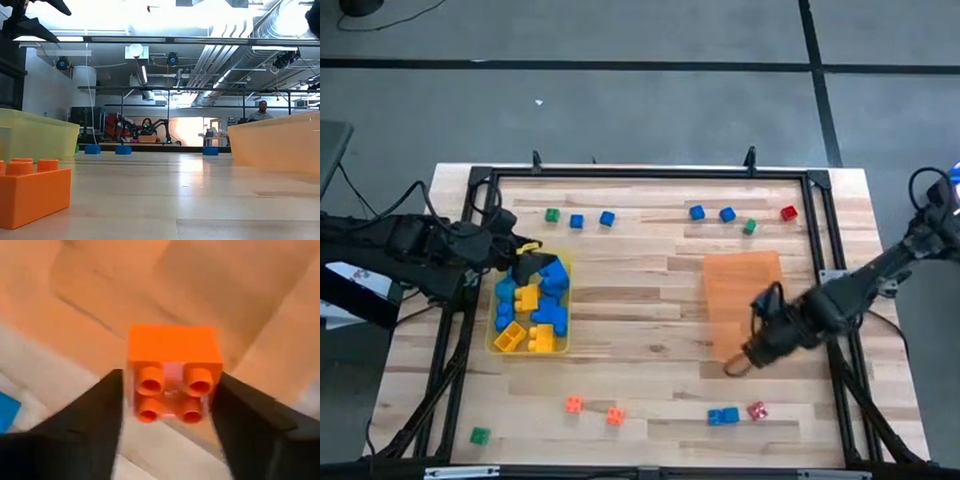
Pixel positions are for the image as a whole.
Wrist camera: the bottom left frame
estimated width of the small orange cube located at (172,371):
3.0cm.
